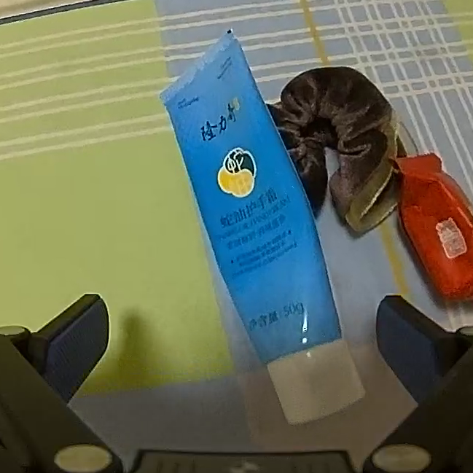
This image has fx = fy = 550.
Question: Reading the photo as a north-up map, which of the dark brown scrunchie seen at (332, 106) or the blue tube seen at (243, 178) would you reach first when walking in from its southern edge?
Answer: The blue tube.

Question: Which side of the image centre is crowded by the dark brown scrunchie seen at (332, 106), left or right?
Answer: Right.

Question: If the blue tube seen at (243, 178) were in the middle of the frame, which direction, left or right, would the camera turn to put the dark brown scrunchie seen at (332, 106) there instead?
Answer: Right.

